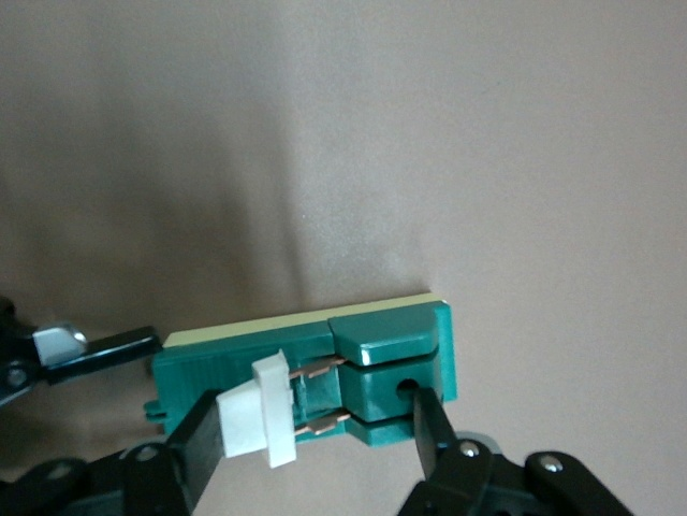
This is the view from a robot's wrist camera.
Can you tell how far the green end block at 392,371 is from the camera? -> about 14.8 centimeters
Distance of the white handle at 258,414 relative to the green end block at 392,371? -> about 4.9 centimeters
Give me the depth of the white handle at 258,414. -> about 14.3 centimeters
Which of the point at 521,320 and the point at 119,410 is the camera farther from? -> the point at 521,320
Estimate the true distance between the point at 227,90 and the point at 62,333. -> about 11.2 centimeters
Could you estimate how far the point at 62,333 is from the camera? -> about 14.7 centimeters
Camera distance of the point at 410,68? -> about 18.3 centimeters
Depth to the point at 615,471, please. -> about 22.9 centimeters
